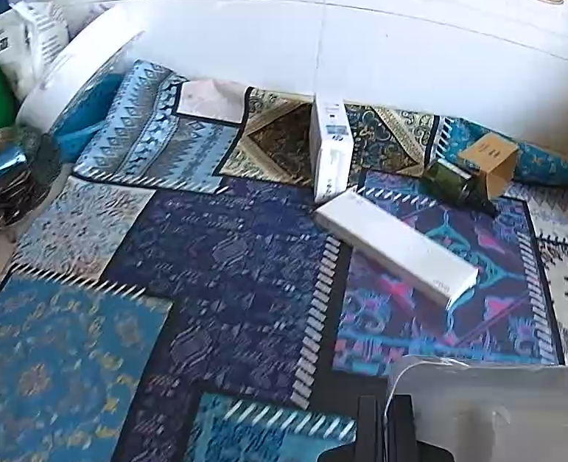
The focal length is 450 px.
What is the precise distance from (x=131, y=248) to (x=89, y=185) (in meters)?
0.13

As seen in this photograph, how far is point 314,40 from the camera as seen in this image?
0.52 m

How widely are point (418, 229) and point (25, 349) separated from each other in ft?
1.26

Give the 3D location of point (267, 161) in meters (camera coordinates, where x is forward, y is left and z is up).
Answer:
(0.524, 0.021, 0.081)

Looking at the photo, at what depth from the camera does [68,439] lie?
274 mm

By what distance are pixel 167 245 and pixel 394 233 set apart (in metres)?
0.21

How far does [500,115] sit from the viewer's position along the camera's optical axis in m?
0.51

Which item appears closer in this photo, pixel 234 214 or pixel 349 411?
pixel 349 411

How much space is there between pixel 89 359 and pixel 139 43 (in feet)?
1.40

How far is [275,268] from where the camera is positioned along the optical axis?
15.56 inches

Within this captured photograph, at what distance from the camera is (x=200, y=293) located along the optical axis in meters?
0.37

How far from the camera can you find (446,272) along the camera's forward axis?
1.222 feet

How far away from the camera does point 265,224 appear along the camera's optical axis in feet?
1.44

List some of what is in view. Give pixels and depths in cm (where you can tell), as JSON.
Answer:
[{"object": "clear tray", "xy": [563, 455]}, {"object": "dark green bottle", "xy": [452, 182], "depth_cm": 45.1}, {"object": "cloth", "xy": [239, 292], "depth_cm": 37.4}, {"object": "brown card sleeve", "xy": [489, 160], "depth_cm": 44.2}, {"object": "white box", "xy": [393, 248], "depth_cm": 39.3}]

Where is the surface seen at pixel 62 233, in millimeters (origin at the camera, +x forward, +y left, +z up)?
(432, 232, 5)

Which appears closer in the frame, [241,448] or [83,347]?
[241,448]

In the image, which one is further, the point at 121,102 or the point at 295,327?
the point at 121,102

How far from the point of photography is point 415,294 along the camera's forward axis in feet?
1.23
